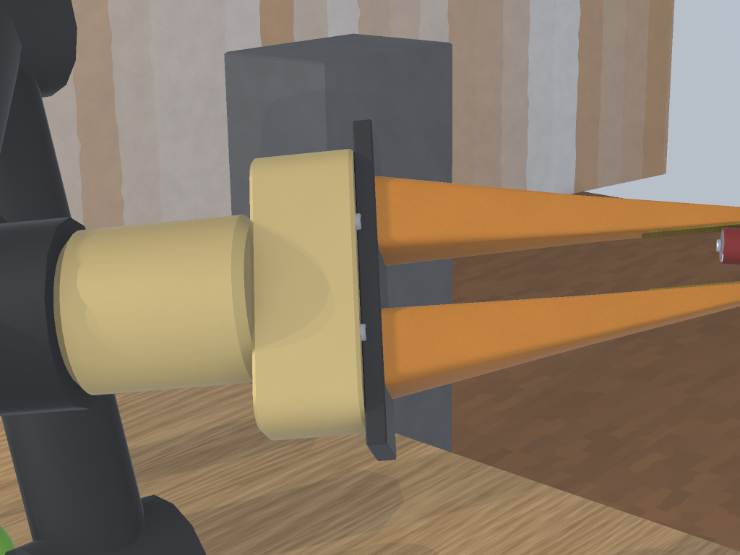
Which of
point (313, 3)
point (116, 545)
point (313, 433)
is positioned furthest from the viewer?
point (313, 3)

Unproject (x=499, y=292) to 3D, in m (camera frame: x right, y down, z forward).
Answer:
(0.414, 0.047, 4.315)

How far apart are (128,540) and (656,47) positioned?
17.387 ft

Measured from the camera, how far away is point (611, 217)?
0.39m

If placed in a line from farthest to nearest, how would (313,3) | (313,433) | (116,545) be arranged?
(313,3)
(116,545)
(313,433)

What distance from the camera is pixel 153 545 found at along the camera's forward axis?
2.281 feet

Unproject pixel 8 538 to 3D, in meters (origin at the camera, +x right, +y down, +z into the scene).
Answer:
(-0.240, 0.173, 0.899)

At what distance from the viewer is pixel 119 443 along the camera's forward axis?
27.39 inches

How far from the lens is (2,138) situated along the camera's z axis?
1.900 ft

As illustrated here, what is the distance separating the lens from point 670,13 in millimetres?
5707

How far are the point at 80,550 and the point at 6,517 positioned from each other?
15.06 inches

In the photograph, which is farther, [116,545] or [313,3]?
[313,3]

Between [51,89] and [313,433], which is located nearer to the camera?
[313,433]

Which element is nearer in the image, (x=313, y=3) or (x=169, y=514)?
(x=169, y=514)

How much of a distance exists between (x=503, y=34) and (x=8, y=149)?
4.63m

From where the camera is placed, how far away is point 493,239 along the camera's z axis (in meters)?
0.39

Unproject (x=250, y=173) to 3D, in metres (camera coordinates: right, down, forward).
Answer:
(-0.036, -0.031, 0.404)

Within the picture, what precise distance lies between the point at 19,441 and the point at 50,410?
0.941ft

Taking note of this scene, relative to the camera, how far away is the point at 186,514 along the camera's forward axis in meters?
1.03

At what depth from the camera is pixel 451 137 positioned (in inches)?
91.97

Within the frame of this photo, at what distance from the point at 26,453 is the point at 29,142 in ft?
0.51

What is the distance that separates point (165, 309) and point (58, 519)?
0.33 m

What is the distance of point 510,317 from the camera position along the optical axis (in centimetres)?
38.5
